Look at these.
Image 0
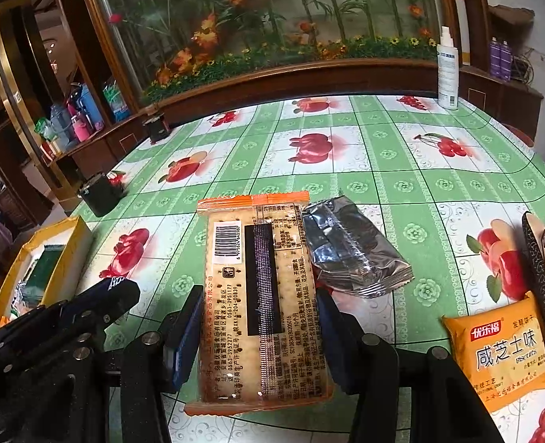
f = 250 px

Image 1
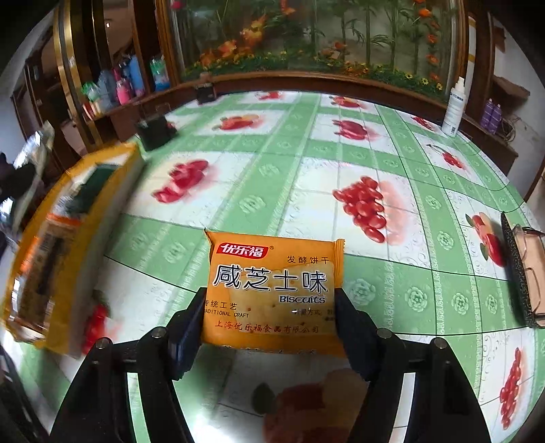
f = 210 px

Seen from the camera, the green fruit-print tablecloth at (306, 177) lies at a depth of 22.0 cm.
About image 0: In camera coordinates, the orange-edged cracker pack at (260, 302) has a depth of 10.6 cm.
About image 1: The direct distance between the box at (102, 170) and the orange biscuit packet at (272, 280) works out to 25.7 cm.
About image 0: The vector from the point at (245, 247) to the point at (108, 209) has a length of 33.8 cm.
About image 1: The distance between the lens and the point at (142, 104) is 100.6 cm.
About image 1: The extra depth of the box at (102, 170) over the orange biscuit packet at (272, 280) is 9.1 cm.
